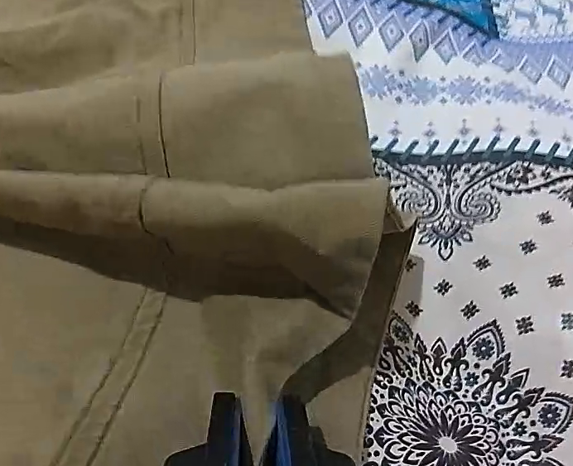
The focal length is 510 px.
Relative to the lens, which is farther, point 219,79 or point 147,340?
point 219,79

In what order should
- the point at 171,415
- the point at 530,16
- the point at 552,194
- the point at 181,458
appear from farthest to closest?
the point at 530,16 → the point at 552,194 → the point at 171,415 → the point at 181,458

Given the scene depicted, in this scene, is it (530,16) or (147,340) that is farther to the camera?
(530,16)

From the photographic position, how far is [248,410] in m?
0.11

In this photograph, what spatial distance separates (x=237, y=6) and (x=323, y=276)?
0.571 ft

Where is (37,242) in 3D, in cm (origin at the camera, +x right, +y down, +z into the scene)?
(-7.0, 0.2, 13.3)

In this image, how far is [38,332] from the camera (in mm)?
115

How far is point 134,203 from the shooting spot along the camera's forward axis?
12.7 centimetres

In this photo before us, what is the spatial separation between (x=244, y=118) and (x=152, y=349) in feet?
0.21

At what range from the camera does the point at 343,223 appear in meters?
0.13

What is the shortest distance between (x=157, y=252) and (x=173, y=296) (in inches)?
0.50

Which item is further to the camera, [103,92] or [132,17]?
[132,17]

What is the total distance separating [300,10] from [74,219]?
176 millimetres

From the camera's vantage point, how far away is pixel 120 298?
0.13 meters

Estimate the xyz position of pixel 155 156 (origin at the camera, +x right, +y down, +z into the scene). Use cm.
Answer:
(-3.5, -2.1, 13.5)

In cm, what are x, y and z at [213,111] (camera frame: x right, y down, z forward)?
(-2.0, -3.3, 13.7)

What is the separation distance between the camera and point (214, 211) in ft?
0.41

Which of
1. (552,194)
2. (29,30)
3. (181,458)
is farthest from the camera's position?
(29,30)

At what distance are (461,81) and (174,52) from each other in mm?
149

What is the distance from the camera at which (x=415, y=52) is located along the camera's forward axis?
0.880 feet

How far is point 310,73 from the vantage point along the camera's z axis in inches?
5.54

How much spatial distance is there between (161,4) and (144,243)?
170 millimetres

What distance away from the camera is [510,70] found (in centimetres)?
26.2
